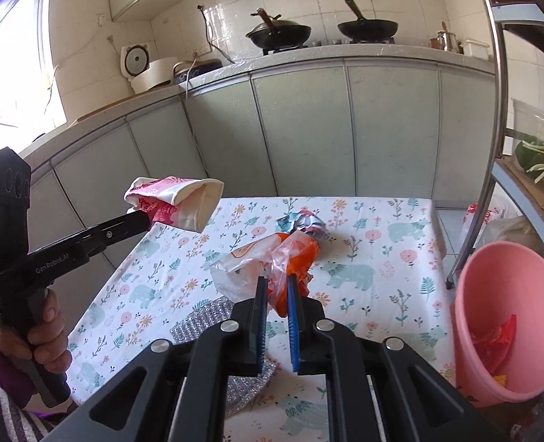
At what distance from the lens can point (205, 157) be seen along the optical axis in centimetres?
114.7

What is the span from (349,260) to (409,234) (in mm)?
96

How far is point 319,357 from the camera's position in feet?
0.22

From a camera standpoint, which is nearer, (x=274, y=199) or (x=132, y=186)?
(x=132, y=186)

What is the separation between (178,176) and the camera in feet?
3.28

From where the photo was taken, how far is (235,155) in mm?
1092

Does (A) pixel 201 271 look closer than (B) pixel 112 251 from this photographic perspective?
Yes

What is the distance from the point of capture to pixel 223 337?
0.233 ft

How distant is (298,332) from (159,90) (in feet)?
3.52

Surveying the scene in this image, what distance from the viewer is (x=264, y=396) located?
6.30 inches

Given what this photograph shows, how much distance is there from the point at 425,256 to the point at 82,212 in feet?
2.81

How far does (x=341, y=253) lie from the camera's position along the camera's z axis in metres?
0.28

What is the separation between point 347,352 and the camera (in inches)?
2.43

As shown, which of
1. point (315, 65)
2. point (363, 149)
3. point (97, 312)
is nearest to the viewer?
point (97, 312)

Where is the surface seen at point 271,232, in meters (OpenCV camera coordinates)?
(-0.001, 0.017, 0.345)

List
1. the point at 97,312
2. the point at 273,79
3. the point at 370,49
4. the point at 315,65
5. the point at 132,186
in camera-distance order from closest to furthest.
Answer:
the point at 132,186 → the point at 97,312 → the point at 370,49 → the point at 315,65 → the point at 273,79

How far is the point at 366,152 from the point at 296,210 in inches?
27.69

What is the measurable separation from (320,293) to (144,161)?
2.804 ft

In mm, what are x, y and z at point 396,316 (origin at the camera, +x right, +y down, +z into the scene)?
(127, 97, 194)

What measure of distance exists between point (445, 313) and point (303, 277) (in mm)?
174

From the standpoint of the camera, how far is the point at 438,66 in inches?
21.42

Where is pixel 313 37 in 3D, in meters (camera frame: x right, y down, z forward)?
(0.247, -1.121, 1.030)

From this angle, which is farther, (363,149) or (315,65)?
(363,149)
